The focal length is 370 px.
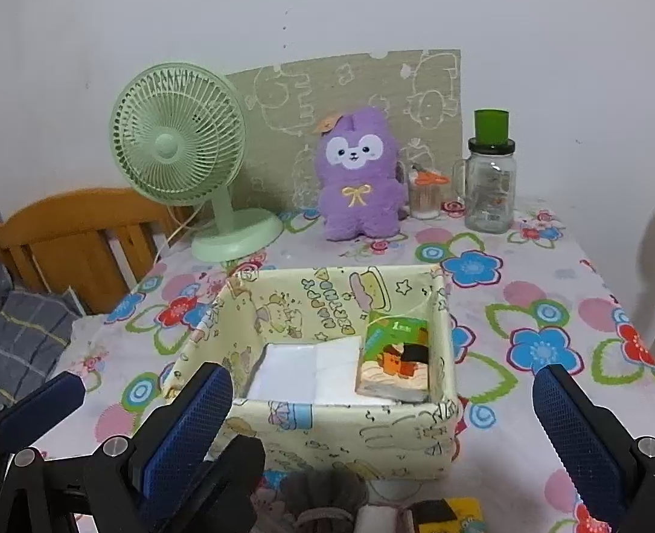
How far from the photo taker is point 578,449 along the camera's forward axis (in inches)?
2.70

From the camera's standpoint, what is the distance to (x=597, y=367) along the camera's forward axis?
28.0 cm

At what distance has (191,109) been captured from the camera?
0.438 m

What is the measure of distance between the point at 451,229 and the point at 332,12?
1.391 feet

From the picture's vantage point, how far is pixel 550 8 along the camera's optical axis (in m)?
0.437

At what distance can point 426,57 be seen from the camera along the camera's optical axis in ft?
1.773

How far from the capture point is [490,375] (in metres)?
0.310

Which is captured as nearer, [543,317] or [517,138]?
[543,317]

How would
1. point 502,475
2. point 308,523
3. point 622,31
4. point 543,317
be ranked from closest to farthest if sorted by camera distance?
point 308,523, point 502,475, point 543,317, point 622,31

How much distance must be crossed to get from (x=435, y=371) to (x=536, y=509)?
0.134 m

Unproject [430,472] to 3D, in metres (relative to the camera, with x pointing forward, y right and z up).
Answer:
(0.226, 0.068, -0.147)

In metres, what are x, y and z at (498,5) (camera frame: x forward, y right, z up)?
(0.461, 0.269, 0.443)

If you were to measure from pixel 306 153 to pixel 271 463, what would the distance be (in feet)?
1.805

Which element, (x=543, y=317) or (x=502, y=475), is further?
(x=543, y=317)

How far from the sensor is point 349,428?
20.3 cm

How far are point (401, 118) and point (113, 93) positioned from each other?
0.619 metres

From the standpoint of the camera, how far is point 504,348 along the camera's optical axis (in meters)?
0.335

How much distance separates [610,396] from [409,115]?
53.4 centimetres

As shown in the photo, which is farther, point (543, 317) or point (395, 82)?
point (395, 82)

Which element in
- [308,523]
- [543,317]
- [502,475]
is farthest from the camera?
[543,317]

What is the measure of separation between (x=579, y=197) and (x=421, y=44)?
0.427m

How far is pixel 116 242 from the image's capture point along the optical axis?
2.779ft

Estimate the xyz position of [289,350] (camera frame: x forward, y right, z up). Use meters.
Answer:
(0.377, -0.040, -0.086)
